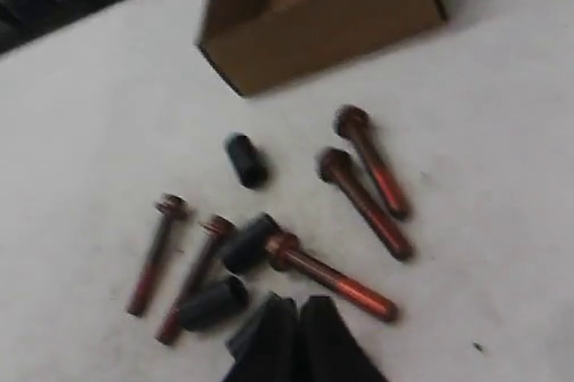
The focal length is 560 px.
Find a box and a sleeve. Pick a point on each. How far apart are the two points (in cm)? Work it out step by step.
Box: pixel (318, 18), depth ≈ 33.1 cm
Sleeve: pixel (212, 305), depth ≈ 28.1 cm
Difference across the image ≈ 16.8 cm
Depth difference = 33.1 - 28.1 = 5.0 cm
Straight-line distance = √(difference across the image² + depth difference²) = √(16.8² + 5.0²) = 17.5 cm
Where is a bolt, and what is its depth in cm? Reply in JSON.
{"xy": [332, 276], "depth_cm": 26.1}
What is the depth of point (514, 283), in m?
0.23
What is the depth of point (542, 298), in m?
0.22
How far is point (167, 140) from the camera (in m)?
0.43
